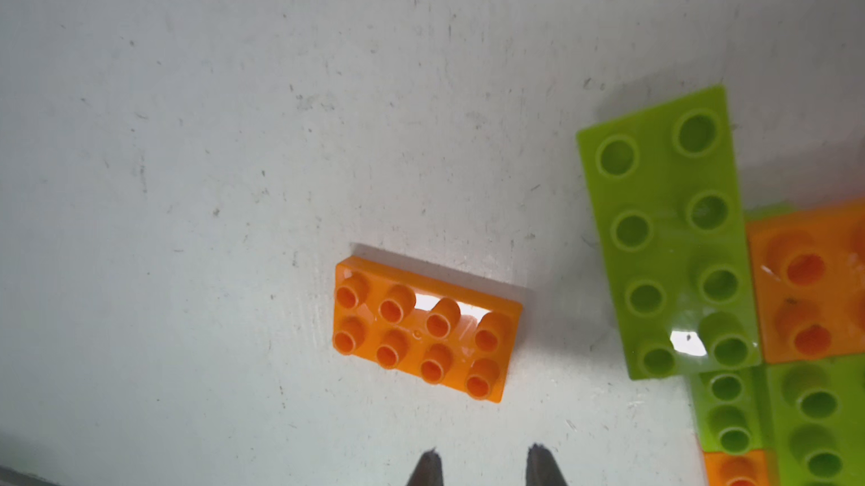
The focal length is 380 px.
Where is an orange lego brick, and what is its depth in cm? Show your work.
Position in the image: (416, 324)
Endpoints: (335, 304), (510, 354)
Span in pixels = √((510 − 335)² + (354 − 304)²) = 182 px
Real span ≈ 5.8 cm
Depth = focal length × real span ÷ span in pixels = 380 × 5.8 ÷ 182 = 12.1 cm
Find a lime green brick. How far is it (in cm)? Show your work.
Position in the image: (657, 157)
Endpoints: (650, 109), (688, 373)
Span in pixels = √((688 − 650)² + (373 − 109)²) = 267 px
Real span ≈ 6.1 cm
Depth = focal length × real span ÷ span in pixels = 380 × 6.1 ÷ 267 = 8.7 cm
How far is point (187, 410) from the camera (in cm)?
17.5
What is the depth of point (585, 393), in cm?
12.4
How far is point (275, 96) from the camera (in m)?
0.123
